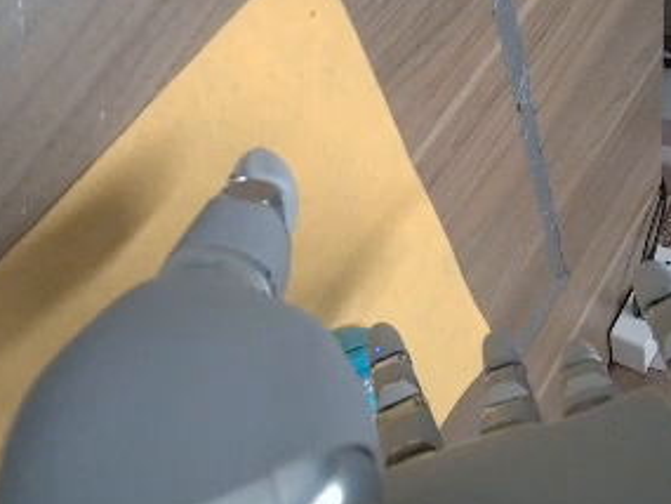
Please tell me whether point <31, 288> or point <580, 231> is farther from the camera.
=> Point <580, 231>.
Please tell me whether point <512, 281> or point <446, 253> is farther from the camera.
=> Point <512, 281>.
Please tell me whether point <351, 88> or point <41, 250> is farther from the camera.
=> Point <351, 88>.
how far between point <512, 281> and point <41, 250>
Report lengths in cm. Round it.
=> 33cm.
For this image, determine the depth of point <453, 420>. Report lengths in cm. Round it.
=> 40cm.
how far between point <31, 288> and point <580, 231>
Report lengths in cm. Round it.
=> 44cm.
